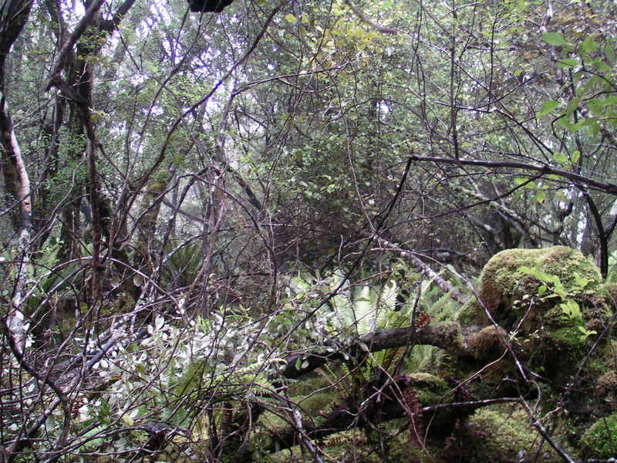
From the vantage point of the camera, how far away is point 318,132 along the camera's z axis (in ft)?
17.8

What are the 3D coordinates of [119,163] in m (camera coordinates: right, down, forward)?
(-3.07, -1.11, 6.86)

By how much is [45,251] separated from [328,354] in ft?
13.0

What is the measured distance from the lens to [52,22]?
484 cm

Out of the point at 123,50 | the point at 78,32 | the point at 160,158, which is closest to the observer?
the point at 78,32

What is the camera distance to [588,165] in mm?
7625

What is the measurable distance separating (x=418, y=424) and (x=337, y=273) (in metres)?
1.39

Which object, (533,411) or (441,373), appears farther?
(441,373)

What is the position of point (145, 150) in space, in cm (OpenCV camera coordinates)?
(-245, -121, 634)

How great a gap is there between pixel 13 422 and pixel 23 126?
23.5ft

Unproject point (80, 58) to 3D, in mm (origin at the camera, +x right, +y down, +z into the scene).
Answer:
(-2467, -1875, 4574)

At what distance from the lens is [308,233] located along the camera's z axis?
206 inches

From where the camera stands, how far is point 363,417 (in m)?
2.43

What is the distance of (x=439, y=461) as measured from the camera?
7.88 ft

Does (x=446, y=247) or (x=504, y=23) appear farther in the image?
(x=446, y=247)

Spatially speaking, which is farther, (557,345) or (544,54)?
(544,54)

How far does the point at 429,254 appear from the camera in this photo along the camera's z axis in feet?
19.1

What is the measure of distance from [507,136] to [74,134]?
617 centimetres

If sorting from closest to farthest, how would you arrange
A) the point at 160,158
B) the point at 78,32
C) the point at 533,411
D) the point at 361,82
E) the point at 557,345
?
the point at 78,32, the point at 160,158, the point at 533,411, the point at 557,345, the point at 361,82

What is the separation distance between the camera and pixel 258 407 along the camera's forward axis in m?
2.42

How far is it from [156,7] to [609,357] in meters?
9.53

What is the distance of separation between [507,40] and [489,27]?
284mm

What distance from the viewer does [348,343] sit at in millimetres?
2602
